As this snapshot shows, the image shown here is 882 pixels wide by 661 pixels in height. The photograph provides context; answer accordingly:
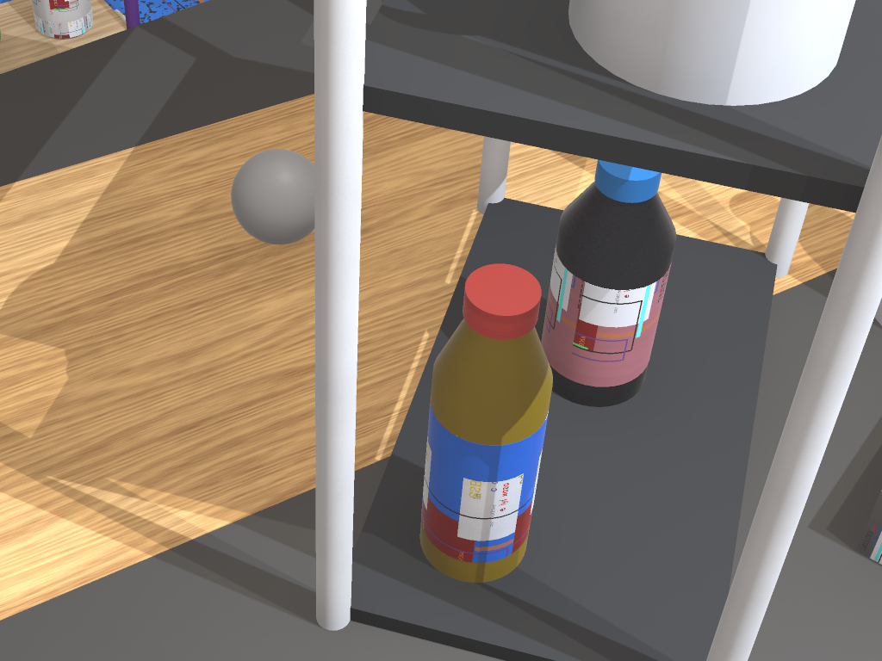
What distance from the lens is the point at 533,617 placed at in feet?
2.132

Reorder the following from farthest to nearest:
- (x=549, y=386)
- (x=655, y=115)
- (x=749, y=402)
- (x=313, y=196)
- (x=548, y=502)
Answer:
(x=313, y=196) → (x=749, y=402) → (x=548, y=502) → (x=549, y=386) → (x=655, y=115)

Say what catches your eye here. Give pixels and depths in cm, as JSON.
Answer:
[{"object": "bottle", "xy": [486, 429], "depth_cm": 58.9}]

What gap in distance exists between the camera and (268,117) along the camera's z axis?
92.0 cm

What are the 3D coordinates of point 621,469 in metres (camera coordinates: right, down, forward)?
(0.089, 0.068, 0.715)

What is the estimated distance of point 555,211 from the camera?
854mm

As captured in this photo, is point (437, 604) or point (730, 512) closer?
point (437, 604)

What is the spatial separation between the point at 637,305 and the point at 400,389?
0.449 ft

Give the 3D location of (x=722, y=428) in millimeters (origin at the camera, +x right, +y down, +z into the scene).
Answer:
(143, 50, 738)

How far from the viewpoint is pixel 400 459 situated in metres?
0.711

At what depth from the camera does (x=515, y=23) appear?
483mm

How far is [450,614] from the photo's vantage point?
25.52 inches

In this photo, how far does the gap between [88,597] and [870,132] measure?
1.313 feet

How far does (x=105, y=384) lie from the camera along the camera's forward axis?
0.749 m

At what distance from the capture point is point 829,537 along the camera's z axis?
0.705m

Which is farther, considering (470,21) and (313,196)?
(313,196)

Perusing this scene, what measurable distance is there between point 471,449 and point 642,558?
0.126 m

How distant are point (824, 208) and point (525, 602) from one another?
1.183 ft
